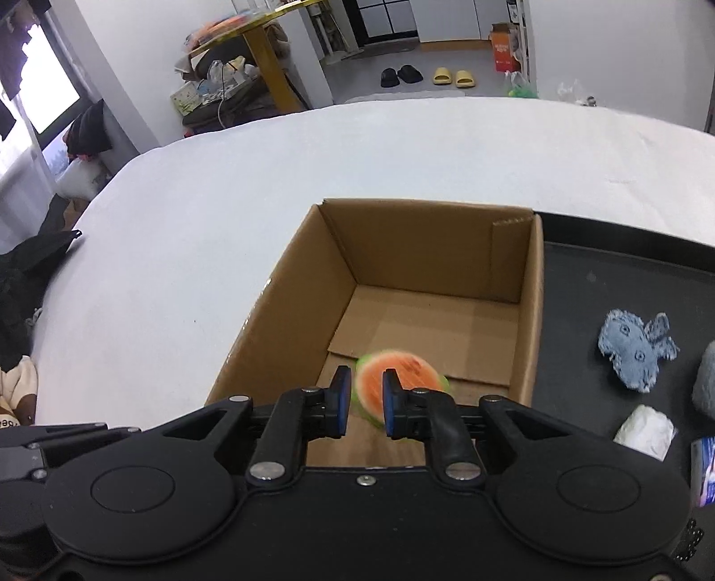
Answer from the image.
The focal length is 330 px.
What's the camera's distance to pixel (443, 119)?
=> About 18.4 inches
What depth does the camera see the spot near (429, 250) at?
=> About 9.1 inches
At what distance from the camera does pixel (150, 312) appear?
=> About 15.4 inches
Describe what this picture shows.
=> A black two-fingered gripper reaches over an open brown box with a watermelon-like item inside, next to a dark tray of small objects on a white surface, with slippers on the floor in the background.
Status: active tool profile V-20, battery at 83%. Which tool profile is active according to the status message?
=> V-20
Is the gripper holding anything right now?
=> It looks like the gripper's fingers are open over a red and green item, without clearly gripping it.
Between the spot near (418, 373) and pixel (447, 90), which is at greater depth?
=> Pixel (447, 90)
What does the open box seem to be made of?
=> Brown cardboard
